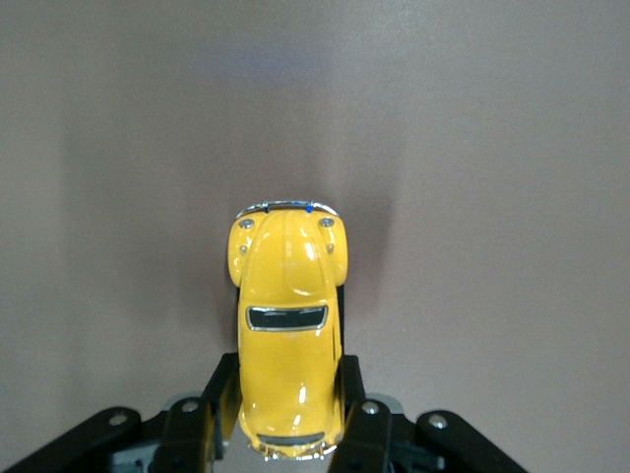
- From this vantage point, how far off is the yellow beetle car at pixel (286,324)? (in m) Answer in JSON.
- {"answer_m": 0.138}
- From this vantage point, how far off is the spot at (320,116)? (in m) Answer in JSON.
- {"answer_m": 0.155}
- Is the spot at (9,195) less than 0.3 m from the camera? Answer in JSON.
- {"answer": true}
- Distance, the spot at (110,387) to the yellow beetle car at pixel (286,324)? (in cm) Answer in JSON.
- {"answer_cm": 9.1}
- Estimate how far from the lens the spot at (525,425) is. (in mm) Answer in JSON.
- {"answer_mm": 180}
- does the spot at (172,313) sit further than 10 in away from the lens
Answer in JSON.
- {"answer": false}
